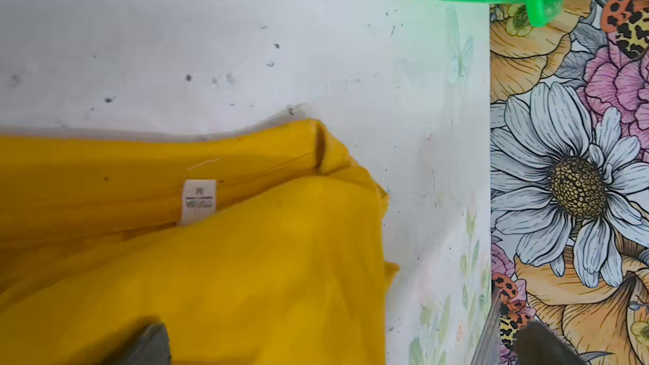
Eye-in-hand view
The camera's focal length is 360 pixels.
Which side, right or left, should the arm veer to deliberately nudge the white label at [199, 190]? Answer: left
Reading the camera's view from left to right, is the gripper reached after the white label at [199, 190]? Answer: yes
